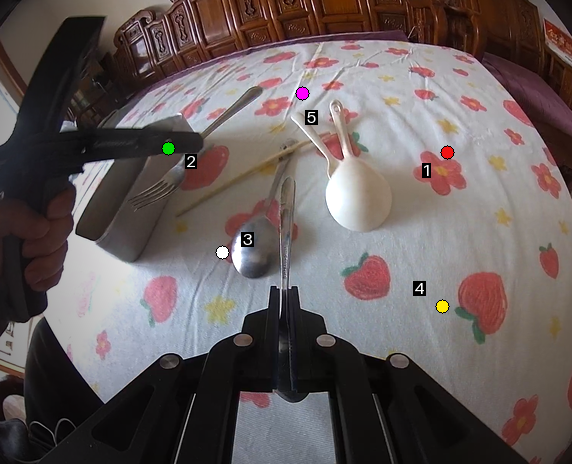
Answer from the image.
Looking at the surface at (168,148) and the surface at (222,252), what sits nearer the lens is the surface at (168,148).
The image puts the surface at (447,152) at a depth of 7.7 inches.
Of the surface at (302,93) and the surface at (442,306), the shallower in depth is the surface at (442,306).
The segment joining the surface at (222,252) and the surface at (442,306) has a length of 7.3 inches.
